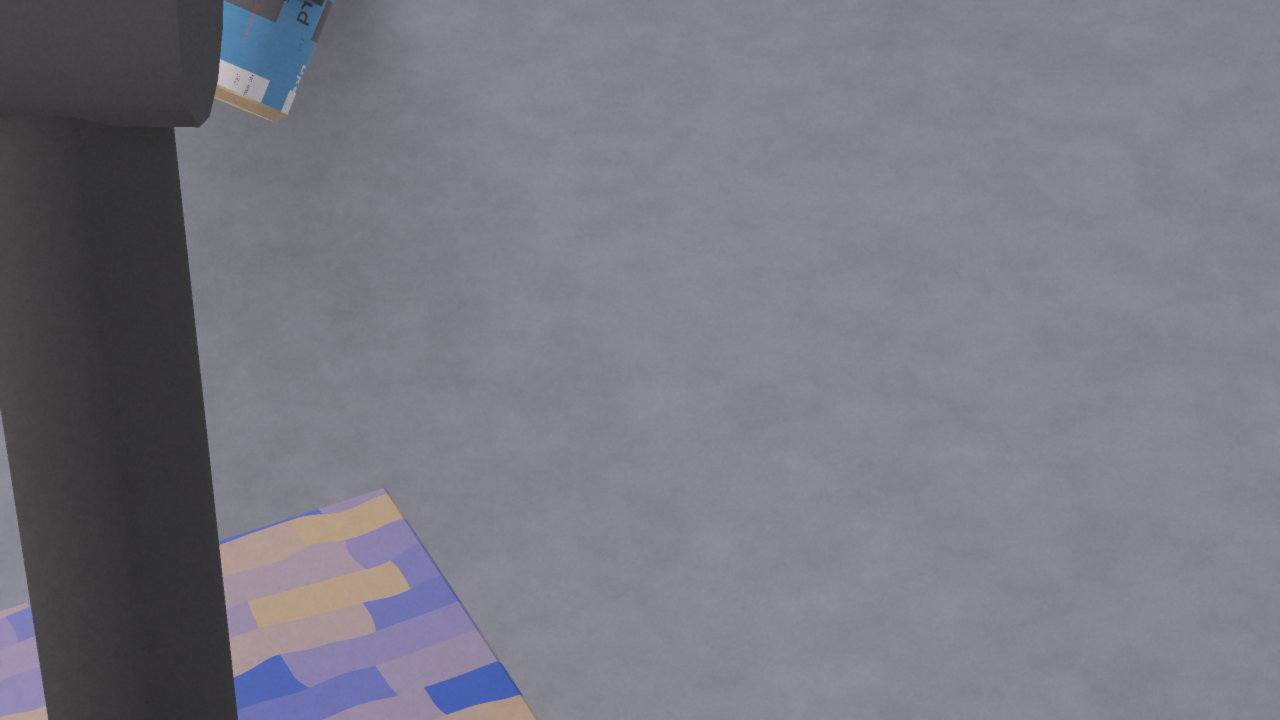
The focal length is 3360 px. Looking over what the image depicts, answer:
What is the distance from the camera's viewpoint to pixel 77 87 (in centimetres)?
100.7

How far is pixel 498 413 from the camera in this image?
2.991 metres

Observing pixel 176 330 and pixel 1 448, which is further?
pixel 1 448

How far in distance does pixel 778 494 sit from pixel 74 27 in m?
1.941

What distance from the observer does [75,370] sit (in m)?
1.081

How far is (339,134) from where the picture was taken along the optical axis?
10.922 ft

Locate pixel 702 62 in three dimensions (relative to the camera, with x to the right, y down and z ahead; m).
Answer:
(0.064, -0.303, 3.422)

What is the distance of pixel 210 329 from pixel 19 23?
6.912 feet

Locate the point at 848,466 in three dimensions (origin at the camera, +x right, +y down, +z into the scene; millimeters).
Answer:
(182, 93, 2930)

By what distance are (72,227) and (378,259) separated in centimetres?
212.3

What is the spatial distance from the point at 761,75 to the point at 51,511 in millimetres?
2329

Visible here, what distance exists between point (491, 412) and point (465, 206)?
0.312m

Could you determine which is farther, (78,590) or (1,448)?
(1,448)

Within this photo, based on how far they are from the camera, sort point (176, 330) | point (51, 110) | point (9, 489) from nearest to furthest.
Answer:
point (51, 110)
point (176, 330)
point (9, 489)

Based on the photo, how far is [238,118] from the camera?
3352 mm

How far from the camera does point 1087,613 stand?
2.782 meters

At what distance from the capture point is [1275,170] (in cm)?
326.5

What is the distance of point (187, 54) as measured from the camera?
1.009 metres

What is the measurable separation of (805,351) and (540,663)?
0.465 m

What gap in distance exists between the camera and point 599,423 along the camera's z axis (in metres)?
2.979

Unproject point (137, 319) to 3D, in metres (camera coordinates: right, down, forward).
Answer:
(-0.161, -0.013, 1.077)

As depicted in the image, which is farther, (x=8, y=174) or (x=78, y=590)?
(x=78, y=590)

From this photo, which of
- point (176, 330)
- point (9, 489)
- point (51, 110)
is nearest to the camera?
point (51, 110)
